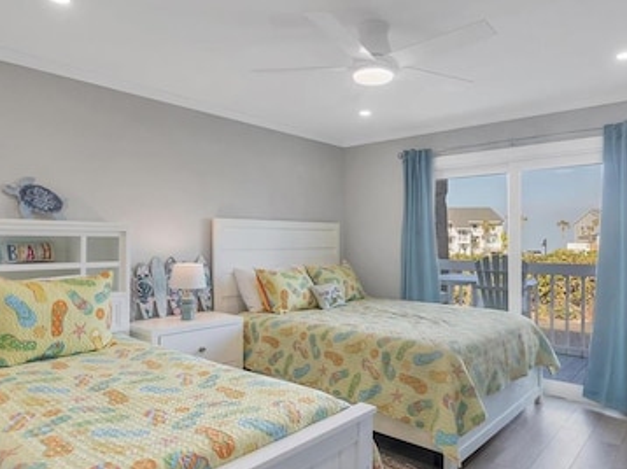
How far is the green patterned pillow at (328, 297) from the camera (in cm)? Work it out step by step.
Opposite edges: (313, 297), (344, 290)
Physical size ≈ 28.4 cm
Size in pixels = √((344 - 313)² + (297 - 290)²) = 32 px
Focal length ≈ 460 px
Depth = focal length · physical size / size in pixels = 460 · 28.4 / 32 = 408.2 cm
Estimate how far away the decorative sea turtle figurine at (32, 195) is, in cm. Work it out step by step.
Opposite edges: (5, 184), (58, 215)
Physical size ≈ 38.6 cm
Size in pixels = √((58 - 5)² + (215 - 184)²) = 61 px
Depth = focal length · physical size / size in pixels = 460 · 38.6 / 61 = 291.1 cm
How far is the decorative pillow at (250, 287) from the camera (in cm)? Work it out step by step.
Opposite edges: (242, 268), (257, 312)
Physical size ≈ 40.2 cm
Size in pixels = √((257 - 242)² + (312 - 268)²) = 46 px
Depth = focal length · physical size / size in pixels = 460 · 40.2 / 46 = 402.0 cm
